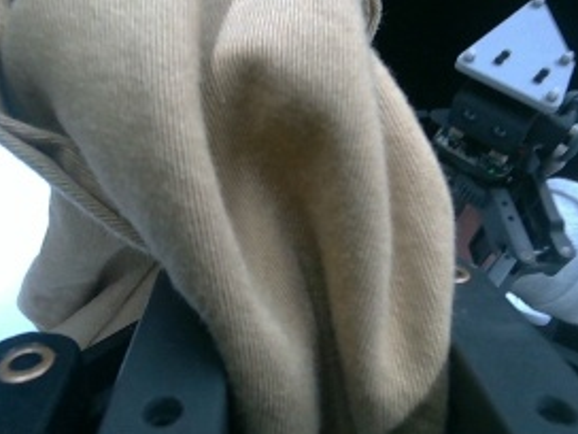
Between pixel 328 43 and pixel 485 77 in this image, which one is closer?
pixel 328 43

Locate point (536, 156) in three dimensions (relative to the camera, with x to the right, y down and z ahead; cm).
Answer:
(14.1, -3.5, 27.2)

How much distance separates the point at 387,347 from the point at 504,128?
22.8 cm

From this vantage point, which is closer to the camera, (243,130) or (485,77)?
(243,130)

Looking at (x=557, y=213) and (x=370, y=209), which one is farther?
(x=557, y=213)

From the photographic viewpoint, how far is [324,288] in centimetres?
6.9

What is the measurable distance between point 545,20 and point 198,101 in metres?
0.265

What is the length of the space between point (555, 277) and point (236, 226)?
0.334m

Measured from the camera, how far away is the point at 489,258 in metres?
0.252

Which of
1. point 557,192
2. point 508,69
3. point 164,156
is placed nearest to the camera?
point 164,156

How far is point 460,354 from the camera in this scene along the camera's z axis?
0.064 meters

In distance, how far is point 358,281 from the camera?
0.209ft

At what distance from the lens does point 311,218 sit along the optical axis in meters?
0.067

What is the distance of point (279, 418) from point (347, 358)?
13mm

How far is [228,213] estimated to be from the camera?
0.216 ft

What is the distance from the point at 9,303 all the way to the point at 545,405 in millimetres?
257

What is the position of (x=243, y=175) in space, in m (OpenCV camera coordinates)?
(-0.007, -0.006, 0.066)

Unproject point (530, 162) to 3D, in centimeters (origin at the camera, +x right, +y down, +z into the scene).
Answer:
(13.7, -3.1, 27.2)

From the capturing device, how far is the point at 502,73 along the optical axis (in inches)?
9.70

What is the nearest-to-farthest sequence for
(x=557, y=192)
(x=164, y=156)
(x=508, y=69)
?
(x=164, y=156) → (x=508, y=69) → (x=557, y=192)

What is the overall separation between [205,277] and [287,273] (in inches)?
0.58

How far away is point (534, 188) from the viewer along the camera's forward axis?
10.40 inches

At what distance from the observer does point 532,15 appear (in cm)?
25.9
